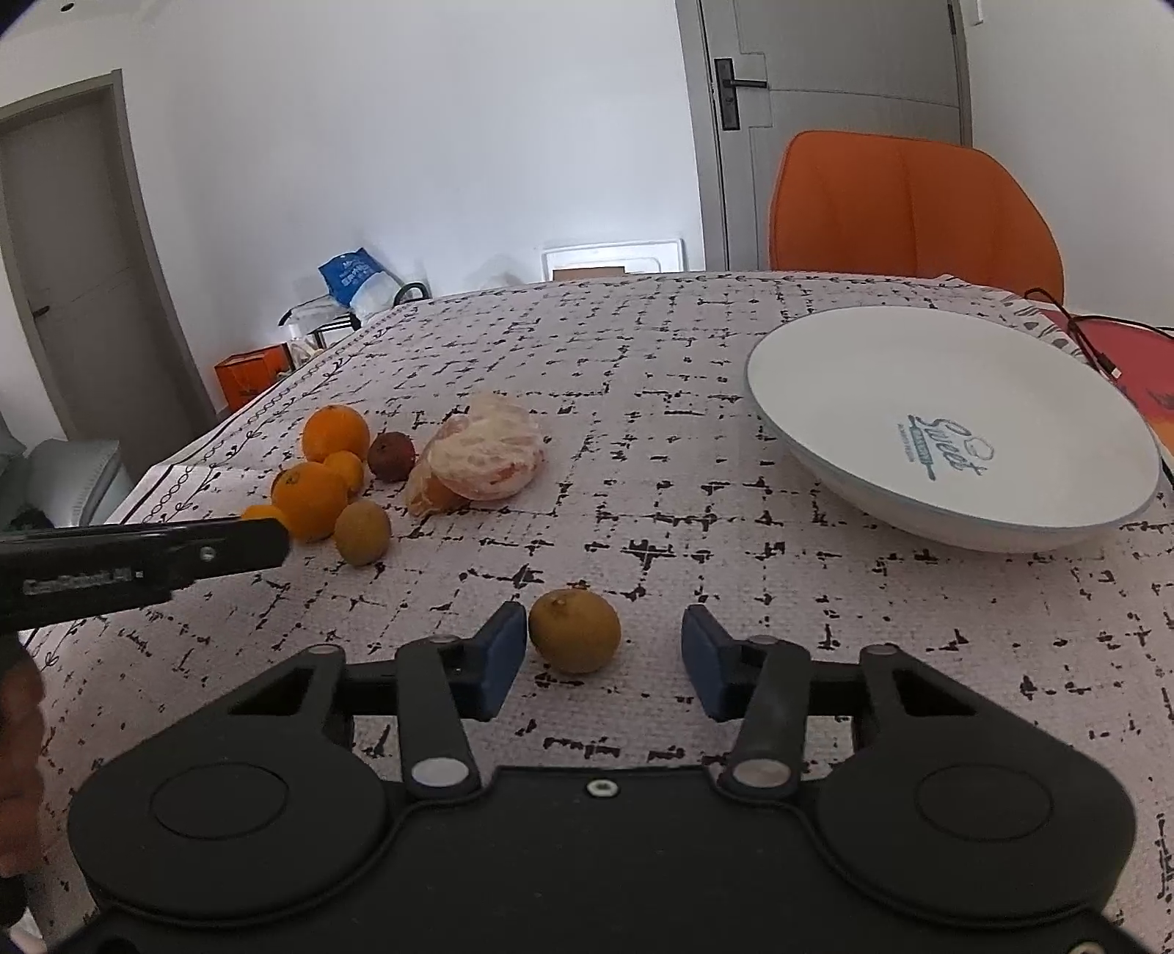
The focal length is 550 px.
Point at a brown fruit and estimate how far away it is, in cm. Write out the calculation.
Location: (393, 452)
Edge pixels: (384, 480), (400, 432)
Apparent span = √((400 - 384)² + (480 - 432)²) = 51 px
Physical span ≈ 2.6 cm
Distance from the camera = focal length × physical span / apparent span = 550 × 2.6 / 51 = 28.0 cm
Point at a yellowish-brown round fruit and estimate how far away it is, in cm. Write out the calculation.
Location: (572, 624)
Edge pixels: (574, 589), (574, 674)
Apparent span = 674 - 589 = 85 px
Physical span ≈ 2.6 cm
Distance from the camera = focal length × physical span / apparent span = 550 × 2.6 / 85 = 16.8 cm
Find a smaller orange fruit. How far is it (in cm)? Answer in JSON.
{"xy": [312, 494], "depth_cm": 22.8}
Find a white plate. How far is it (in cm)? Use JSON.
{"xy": [960, 428], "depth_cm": 23.5}
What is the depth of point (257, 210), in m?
1.78
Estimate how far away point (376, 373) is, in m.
0.41
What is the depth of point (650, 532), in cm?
21.5
